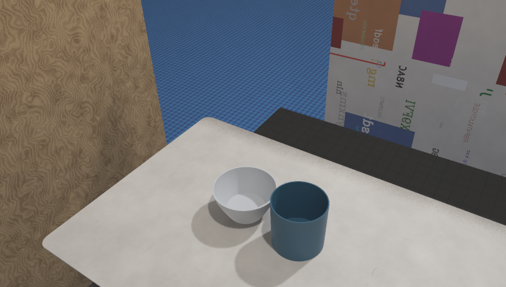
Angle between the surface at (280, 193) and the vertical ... 1 deg
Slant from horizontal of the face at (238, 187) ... 64 deg
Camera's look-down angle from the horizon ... 37 deg
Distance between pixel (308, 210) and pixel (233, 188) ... 0.112 meters
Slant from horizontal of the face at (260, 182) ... 67 deg
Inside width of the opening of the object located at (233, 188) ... 0.082 meters
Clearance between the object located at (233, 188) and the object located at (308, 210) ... 0.007 meters
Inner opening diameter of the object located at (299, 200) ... 0.067 meters
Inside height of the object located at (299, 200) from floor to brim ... 0.062 meters
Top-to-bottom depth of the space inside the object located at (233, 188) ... 0.036 meters
